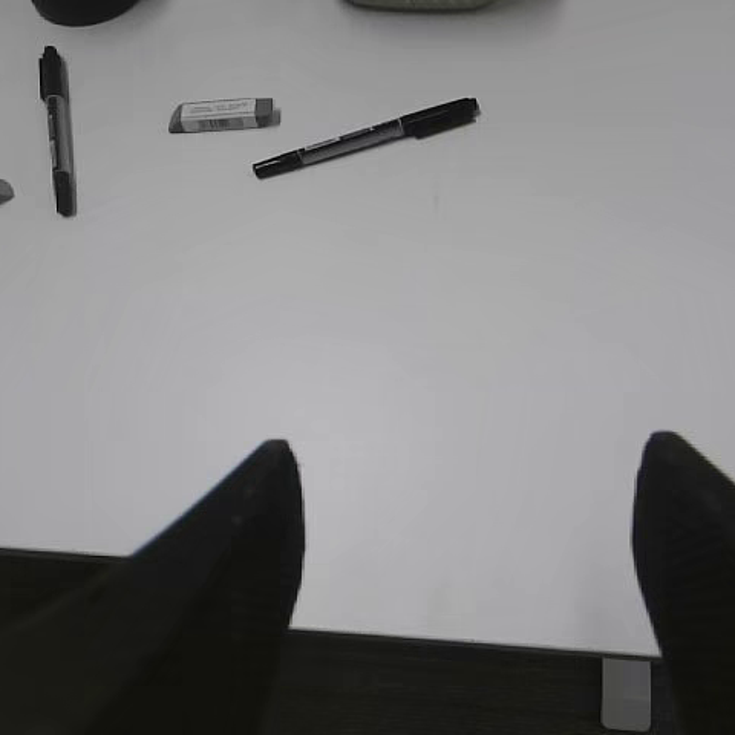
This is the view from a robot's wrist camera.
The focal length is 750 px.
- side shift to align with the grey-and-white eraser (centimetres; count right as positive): -12.3
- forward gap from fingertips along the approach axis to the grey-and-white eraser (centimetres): 37.0
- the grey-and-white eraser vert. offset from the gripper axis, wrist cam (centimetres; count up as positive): 1.1
